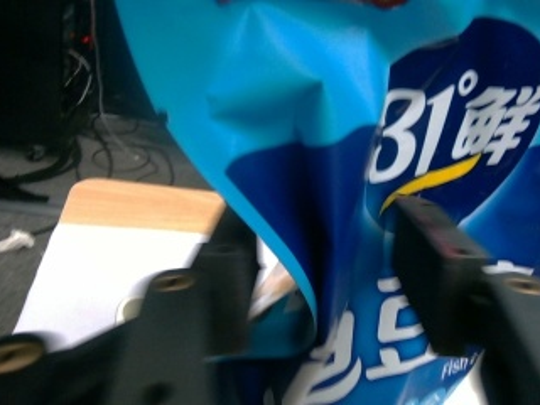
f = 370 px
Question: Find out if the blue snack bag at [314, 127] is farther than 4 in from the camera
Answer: Nope.

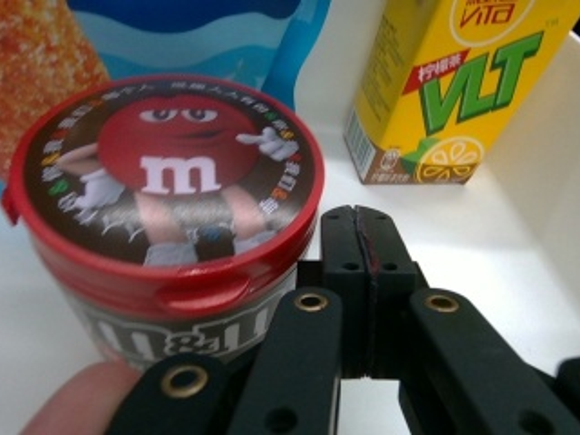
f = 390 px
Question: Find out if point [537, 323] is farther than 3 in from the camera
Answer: Yep.

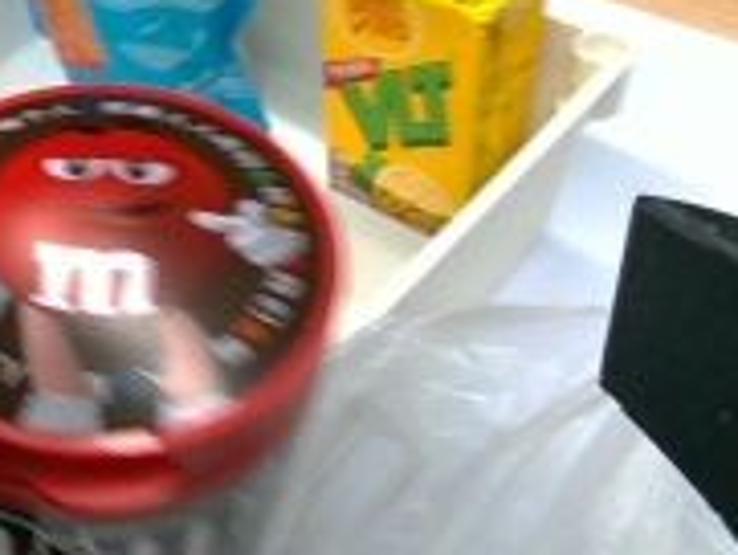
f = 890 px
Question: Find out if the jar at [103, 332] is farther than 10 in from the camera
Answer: Nope.

